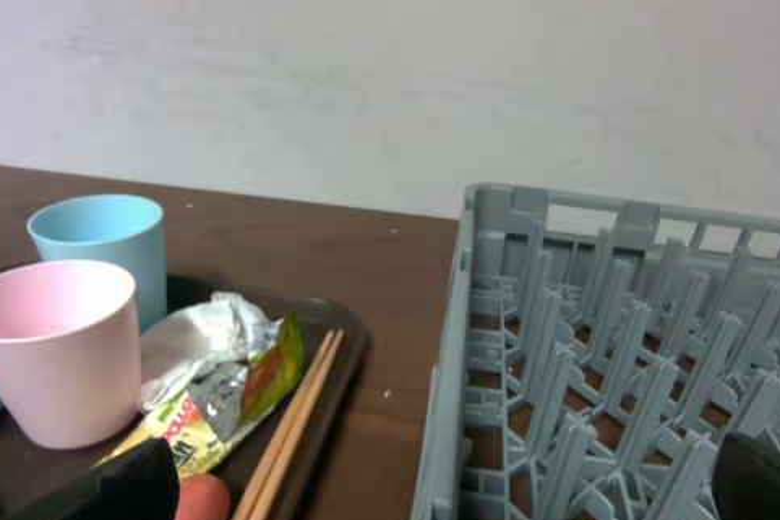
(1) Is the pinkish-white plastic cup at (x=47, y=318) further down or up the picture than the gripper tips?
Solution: up
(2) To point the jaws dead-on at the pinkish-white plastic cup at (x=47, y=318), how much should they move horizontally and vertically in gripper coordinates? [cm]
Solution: 22.4 centimetres to the left, 6.4 centimetres down
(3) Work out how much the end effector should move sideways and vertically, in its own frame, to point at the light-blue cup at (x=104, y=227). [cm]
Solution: 23.8 centimetres to the left, 3.9 centimetres down
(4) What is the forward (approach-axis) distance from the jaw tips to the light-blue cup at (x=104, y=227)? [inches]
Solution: roughly 10.7 inches
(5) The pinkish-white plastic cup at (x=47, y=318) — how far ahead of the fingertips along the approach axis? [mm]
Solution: roughly 184 millimetres
